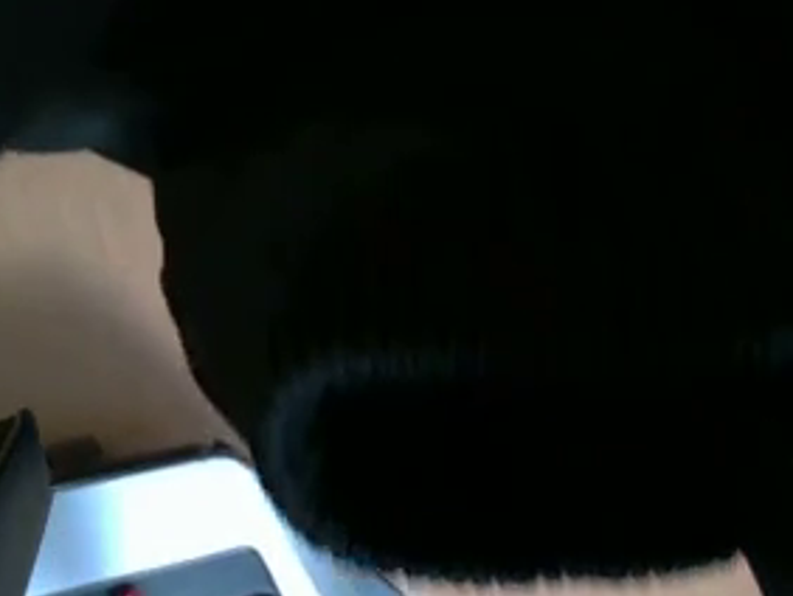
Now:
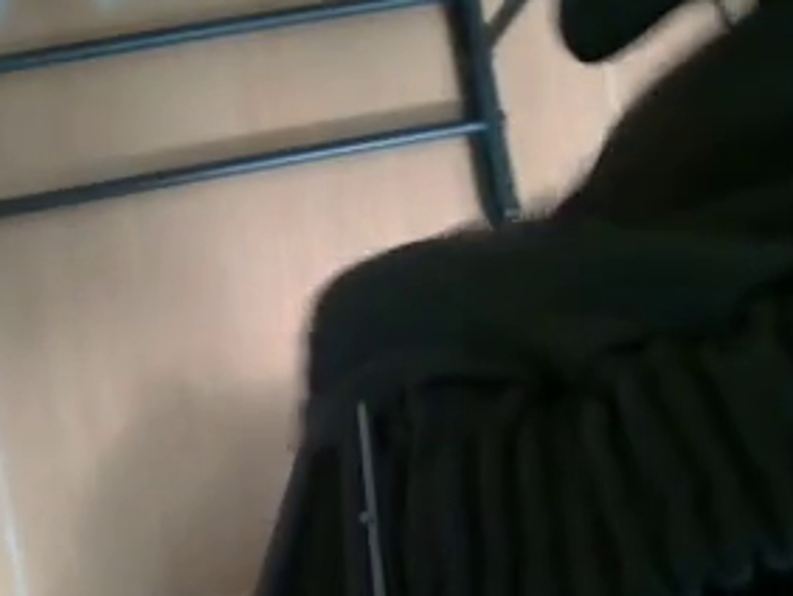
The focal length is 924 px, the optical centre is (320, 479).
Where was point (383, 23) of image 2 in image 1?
out of view
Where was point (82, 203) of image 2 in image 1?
out of view
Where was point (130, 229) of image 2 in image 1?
out of view
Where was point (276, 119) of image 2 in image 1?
out of view
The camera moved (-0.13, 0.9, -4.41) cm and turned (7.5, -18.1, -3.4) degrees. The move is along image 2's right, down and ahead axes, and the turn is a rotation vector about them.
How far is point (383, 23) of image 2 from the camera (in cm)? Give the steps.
Same point in image 1: out of view, so can't triangulate
Estimated depth ≈ 114.4 cm
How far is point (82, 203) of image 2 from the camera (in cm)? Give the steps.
Same point in image 1: out of view, so can't triangulate
Estimated depth ≈ 110.5 cm
